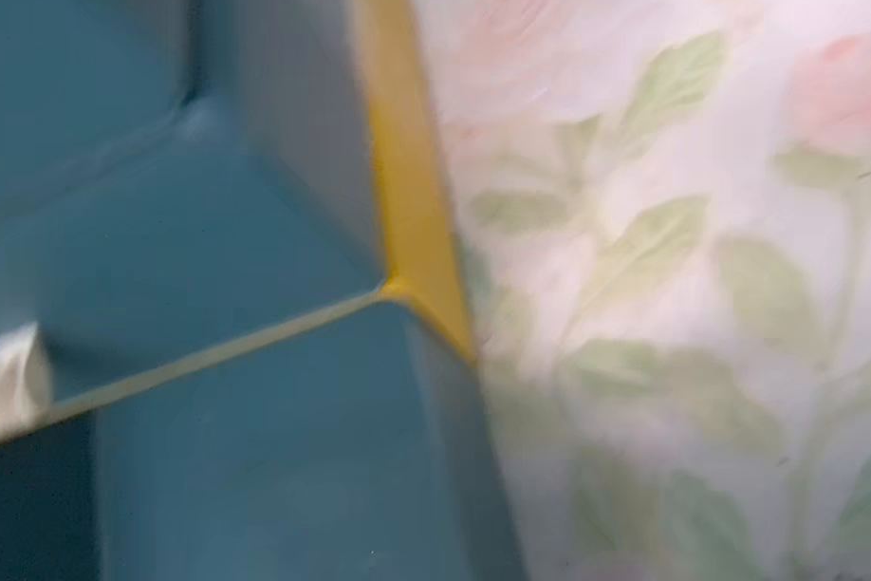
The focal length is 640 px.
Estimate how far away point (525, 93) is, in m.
0.283
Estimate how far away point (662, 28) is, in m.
0.268
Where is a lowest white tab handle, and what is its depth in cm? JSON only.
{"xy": [13, 387], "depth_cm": 16.3}
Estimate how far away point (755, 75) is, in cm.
24.7
